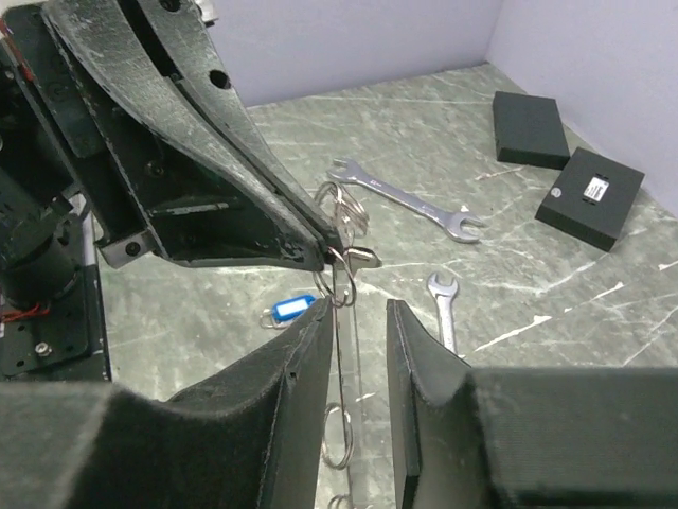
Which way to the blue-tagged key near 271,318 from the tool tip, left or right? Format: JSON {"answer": "left"}
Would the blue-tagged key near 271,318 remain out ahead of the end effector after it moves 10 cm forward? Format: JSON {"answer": true}
